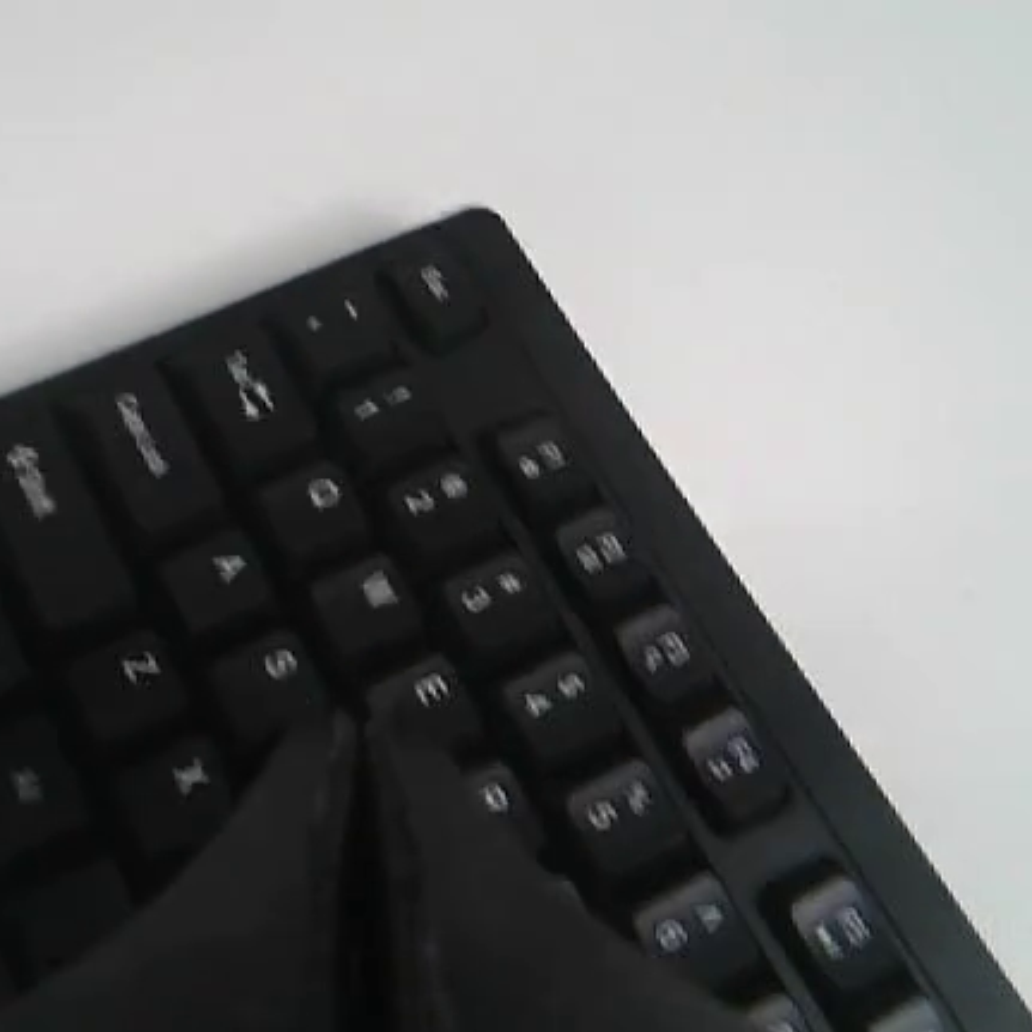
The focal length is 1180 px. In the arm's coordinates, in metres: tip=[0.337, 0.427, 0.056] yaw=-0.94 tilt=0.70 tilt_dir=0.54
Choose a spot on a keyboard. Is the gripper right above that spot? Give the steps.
Keyboard: pixel (369, 489)
Going straight down, the gripper lands at: (307, 888)
Error right in the picture ≈ 0.007 m
Error up in the picture ≈ 0.060 m
Picture right, in the arm's axes = (cos(yaw), sin(yaw)) = (cos(-0.94), sin(-0.94)) = (0.590, -0.808)
Picture up, in the arm's axes = (-sin(yaw), cos(yaw)) = (0.808, 0.590)
Move = error right · picture right + error up · picture up = 0.007 · (0.590, -0.808) + 0.060 · (0.808, 0.590) = (0.053, 0.030) m
Target = tip + move = (0.337, 0.427) + (0.053, 0.030) = (0.390, 0.457) m
Length of the move = √(0.053² + 0.030²) = 0.061 m
Lined up (within 0.02 m)? 0.061 ≥ 0.02, so no
